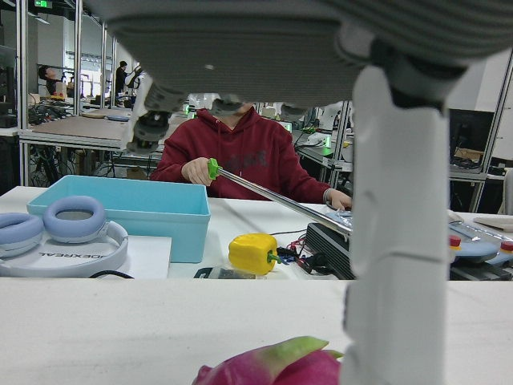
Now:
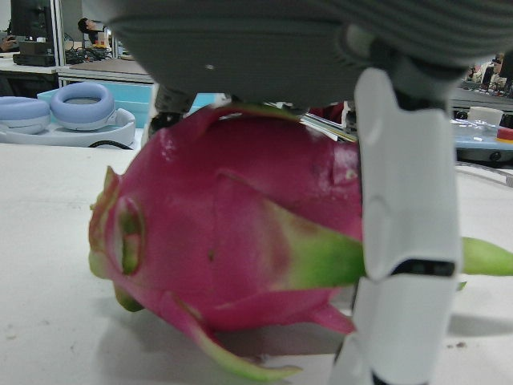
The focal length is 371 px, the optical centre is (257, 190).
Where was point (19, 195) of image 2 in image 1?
[45, 357]
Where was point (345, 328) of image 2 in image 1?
out of view
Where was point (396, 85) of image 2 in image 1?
on the gripper
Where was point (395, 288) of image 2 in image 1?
out of view
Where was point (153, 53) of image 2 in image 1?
on the gripper
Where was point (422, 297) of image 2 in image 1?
out of view
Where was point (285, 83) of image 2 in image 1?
on the gripper
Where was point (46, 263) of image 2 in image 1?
out of view
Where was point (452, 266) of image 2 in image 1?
out of view
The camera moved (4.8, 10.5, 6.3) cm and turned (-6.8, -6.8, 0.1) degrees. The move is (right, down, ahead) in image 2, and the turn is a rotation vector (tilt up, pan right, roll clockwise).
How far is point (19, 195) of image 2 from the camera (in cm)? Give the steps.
Same point in image 1: (45, 357)
Lens distortion: small
Corrected for the turn = (45, 357) rotated by (6.8, 6.8, -0.1) degrees = (108, 299)
Shift in y = 299 − 195 = 104 px
Pixels from centre = 299 − 190 = 109 px
Depth = (focal length × move down − pixels from centre × move ahead) / shift = (371 × 10.5 − 109 × 6.3) / 104 = (3895.5 − 686.7) / 104 = 3208.8 / 104 = 30.9 cm
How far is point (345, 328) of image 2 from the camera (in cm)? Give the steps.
Same point in image 1: out of view, so can't triangulate
Estimated depth ≈ 13.7 cm
